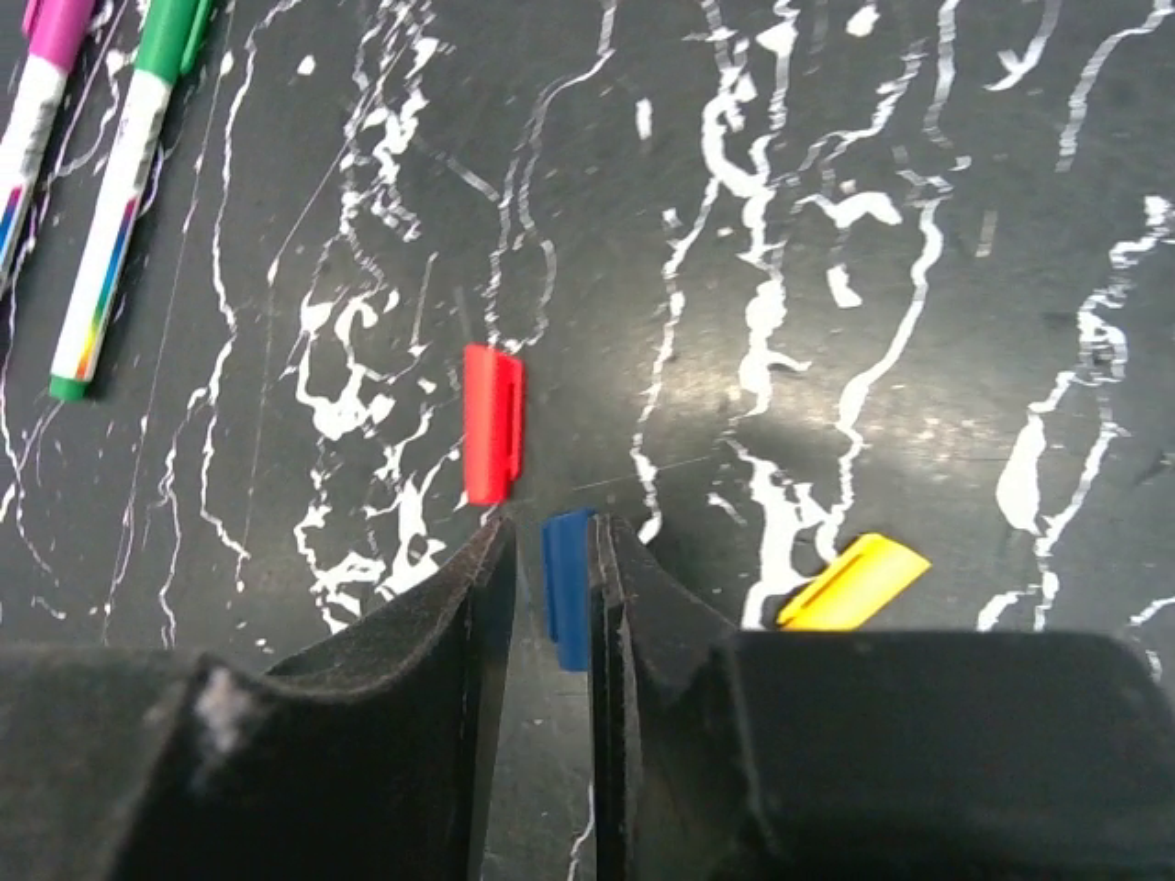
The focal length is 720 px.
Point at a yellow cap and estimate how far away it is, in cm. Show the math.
Pixel: (854, 579)
Endpoints: (830, 566), (873, 616)
Size in pixels = √((873 - 830)² + (616 - 566)²) = 66 px
Real size ≈ 1.5 cm
Depth = focal length · real size / size in pixels = 720 · 1.5 / 66 = 16.4 cm
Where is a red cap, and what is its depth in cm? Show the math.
Pixel: (492, 426)
Endpoints: (493, 347), (493, 505)
Size in pixels = 505 - 347 = 158 px
Real size ≈ 4.1 cm
Depth = focal length · real size / size in pixels = 720 · 4.1 / 158 = 18.7 cm
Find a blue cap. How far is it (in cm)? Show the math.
Pixel: (564, 615)
Endpoints: (563, 668), (568, 514)
Size in pixels = √((568 - 563)² + (668 - 514)²) = 154 px
Real size ≈ 4.1 cm
Depth = focal length · real size / size in pixels = 720 · 4.1 / 154 = 19.2 cm
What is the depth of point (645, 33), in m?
0.191
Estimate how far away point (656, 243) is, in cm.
19.1
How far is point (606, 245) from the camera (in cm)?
19.3
